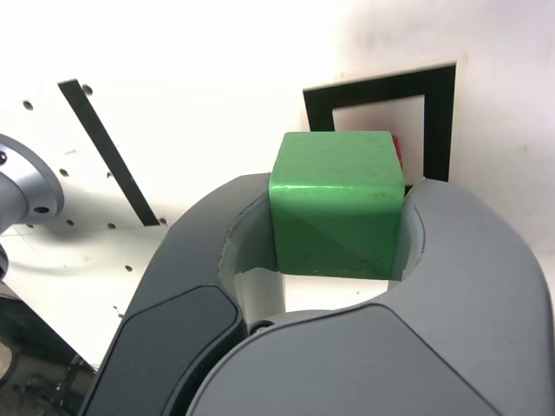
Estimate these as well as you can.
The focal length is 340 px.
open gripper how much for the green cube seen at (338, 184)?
38 millimeters
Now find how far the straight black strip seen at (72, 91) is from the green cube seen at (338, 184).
263 millimeters
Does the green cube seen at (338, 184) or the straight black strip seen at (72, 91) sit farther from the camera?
the straight black strip
